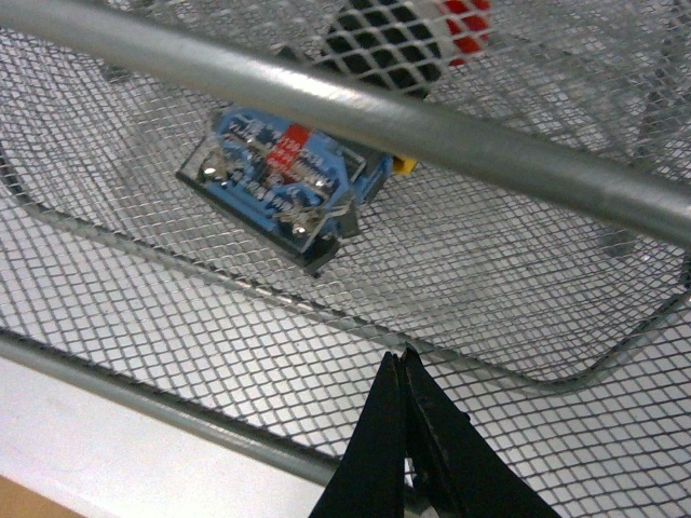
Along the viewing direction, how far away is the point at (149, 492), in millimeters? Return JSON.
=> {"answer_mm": 186}
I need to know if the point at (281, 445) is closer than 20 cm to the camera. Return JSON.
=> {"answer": true}
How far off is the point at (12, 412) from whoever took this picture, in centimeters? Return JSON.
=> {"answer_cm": 19.6}
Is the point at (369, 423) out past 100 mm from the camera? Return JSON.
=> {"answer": false}
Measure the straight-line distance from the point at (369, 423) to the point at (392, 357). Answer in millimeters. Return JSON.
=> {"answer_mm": 23}
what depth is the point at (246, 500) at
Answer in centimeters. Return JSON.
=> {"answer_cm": 18.3}
